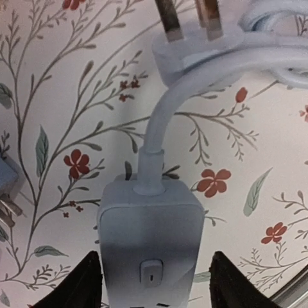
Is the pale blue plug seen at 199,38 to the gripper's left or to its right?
right
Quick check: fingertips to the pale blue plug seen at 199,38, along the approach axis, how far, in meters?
0.019 m
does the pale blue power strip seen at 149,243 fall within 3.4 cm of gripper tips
yes
